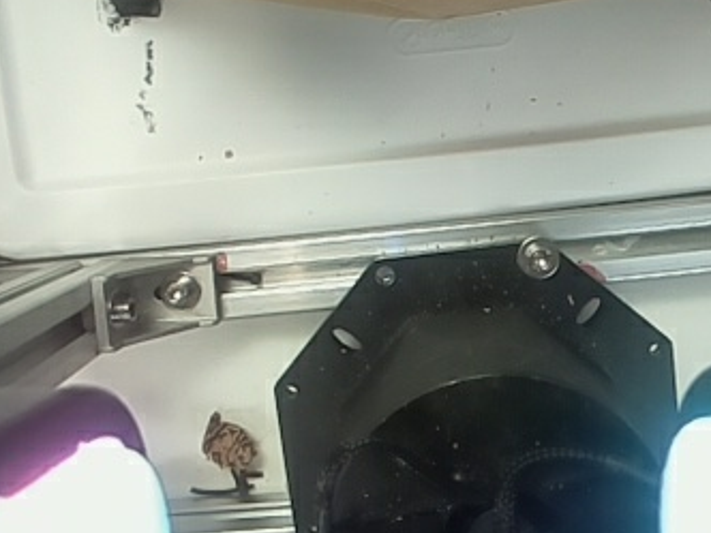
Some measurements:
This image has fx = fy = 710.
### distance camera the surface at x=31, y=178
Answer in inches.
About 11.8 in.

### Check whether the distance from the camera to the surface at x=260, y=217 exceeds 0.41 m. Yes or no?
No.

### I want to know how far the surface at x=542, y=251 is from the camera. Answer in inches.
About 10.9 in.

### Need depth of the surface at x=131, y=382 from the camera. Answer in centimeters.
About 34.7 cm.

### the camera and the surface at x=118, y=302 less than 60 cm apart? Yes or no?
Yes.

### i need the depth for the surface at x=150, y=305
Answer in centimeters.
About 29.9 cm.

